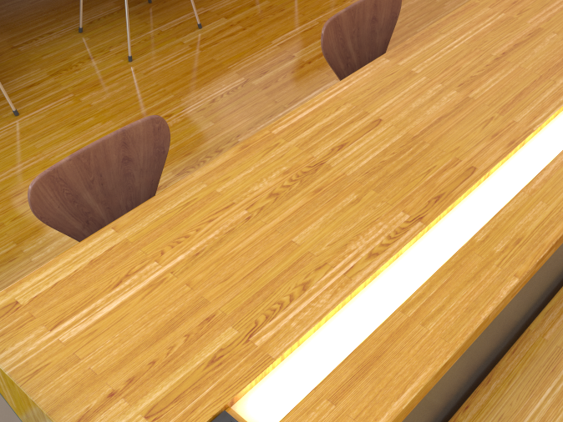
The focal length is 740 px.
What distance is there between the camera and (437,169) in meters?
1.79

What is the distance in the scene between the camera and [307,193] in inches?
68.0

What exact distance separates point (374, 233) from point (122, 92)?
1.79 meters

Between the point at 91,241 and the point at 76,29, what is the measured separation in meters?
2.15

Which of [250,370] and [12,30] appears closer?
[250,370]

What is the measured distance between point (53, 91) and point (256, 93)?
2.74ft

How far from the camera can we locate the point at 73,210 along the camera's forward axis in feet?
5.68

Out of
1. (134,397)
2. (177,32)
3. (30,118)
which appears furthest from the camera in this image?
(177,32)

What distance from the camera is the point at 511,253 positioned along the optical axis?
1583 millimetres

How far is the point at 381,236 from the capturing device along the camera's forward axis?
1.62 m

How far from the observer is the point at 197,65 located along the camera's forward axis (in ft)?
10.7

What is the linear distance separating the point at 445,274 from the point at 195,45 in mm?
2179

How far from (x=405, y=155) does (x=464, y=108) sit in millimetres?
275

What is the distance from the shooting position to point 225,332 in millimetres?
1429

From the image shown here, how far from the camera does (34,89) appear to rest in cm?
311

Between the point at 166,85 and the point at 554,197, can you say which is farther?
the point at 166,85

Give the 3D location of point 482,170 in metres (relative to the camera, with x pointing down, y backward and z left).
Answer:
(-0.10, -1.79, -0.49)

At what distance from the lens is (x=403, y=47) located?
2.22 m

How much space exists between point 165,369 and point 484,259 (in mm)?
703

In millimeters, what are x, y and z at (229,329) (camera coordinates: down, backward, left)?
(229, -1433, 100)

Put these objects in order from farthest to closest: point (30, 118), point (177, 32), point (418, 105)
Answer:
1. point (177, 32)
2. point (30, 118)
3. point (418, 105)

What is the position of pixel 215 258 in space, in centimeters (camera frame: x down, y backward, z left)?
(10, -157, 14)

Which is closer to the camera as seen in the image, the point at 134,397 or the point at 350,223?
the point at 134,397
